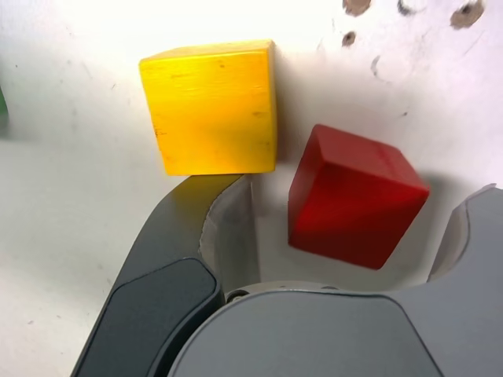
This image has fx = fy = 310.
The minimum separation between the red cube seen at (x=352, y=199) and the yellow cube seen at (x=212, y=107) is 0.5 inches.
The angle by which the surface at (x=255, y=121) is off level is 2°.
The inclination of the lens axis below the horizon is 60°.
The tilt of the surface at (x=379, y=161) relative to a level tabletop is 89°.
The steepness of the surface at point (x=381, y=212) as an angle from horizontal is 1°.
